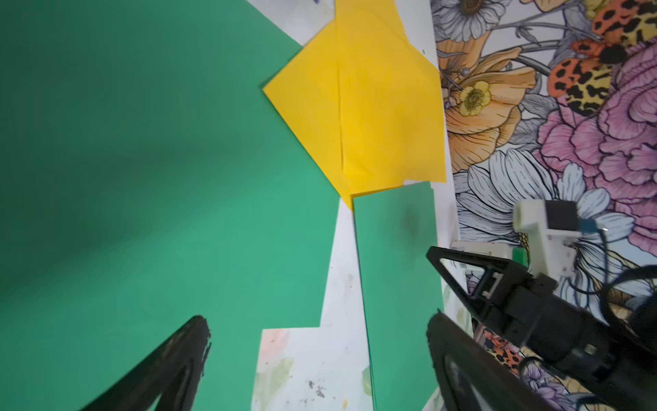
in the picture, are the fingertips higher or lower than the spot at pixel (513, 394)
Higher

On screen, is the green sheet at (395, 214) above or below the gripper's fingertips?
Above

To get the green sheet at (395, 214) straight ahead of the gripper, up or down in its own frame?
Down

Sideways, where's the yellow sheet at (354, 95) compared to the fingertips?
0.039 meters right

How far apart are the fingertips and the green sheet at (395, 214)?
Around 0.242 meters

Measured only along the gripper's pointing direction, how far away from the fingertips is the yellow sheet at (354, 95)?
Around 0.231 meters

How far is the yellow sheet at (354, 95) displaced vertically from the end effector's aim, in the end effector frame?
0.068 meters up

